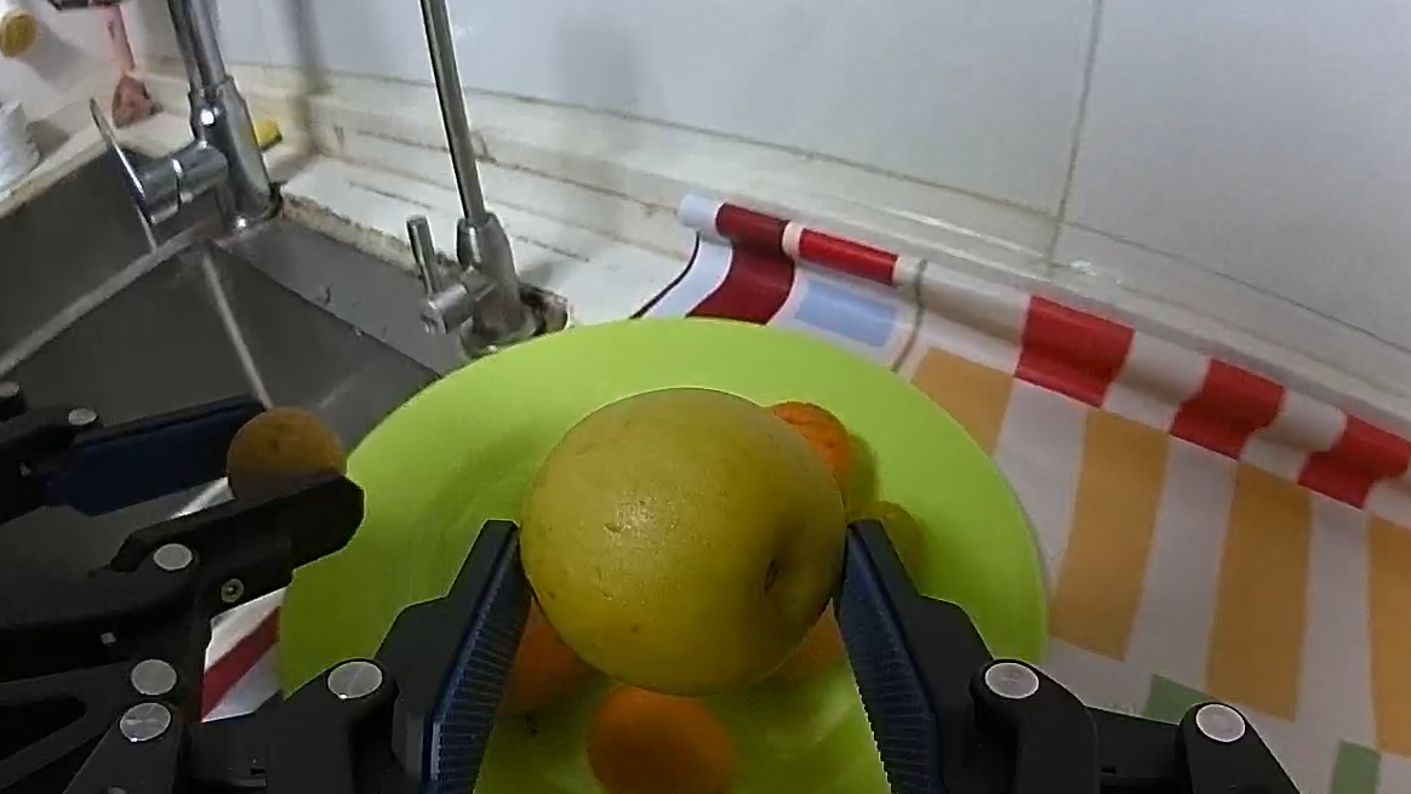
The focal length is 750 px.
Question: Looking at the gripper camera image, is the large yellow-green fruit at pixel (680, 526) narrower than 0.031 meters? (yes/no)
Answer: no

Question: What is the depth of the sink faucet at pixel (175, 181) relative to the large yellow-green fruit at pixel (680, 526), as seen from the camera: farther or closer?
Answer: farther

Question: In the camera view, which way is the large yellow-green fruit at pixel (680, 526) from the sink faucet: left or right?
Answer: right

